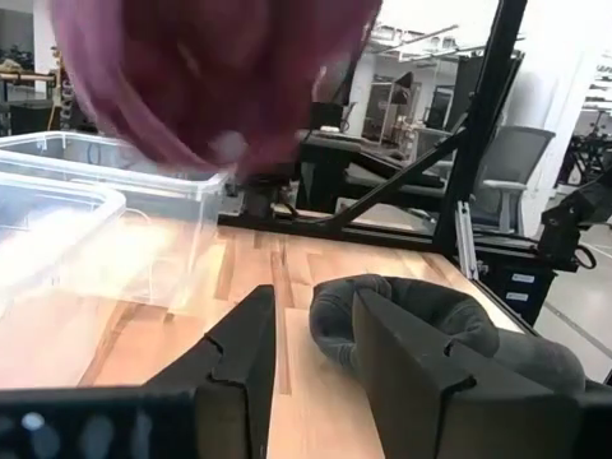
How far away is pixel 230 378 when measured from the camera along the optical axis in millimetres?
61

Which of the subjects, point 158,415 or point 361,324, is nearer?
point 158,415

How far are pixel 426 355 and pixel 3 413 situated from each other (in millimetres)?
60

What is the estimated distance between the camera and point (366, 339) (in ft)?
0.32

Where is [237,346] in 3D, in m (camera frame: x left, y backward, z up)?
(0.012, -0.072, -0.021)

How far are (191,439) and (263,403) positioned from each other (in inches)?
1.81

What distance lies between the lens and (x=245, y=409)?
60mm

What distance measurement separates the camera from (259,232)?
31.57 inches

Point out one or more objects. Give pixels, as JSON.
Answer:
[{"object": "maroon hat", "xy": [216, 77]}, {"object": "dark hat", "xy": [467, 323]}]

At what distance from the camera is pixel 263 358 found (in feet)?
0.25

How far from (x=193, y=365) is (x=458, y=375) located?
0.04 m

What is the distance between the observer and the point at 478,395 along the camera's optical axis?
0.187 feet

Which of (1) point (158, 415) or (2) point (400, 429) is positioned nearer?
(1) point (158, 415)

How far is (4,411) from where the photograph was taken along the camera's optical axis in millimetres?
34

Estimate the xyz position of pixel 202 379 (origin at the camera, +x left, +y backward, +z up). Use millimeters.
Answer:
(15, -60, -22)

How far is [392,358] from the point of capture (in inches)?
3.20

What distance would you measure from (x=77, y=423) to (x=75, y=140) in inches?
23.34
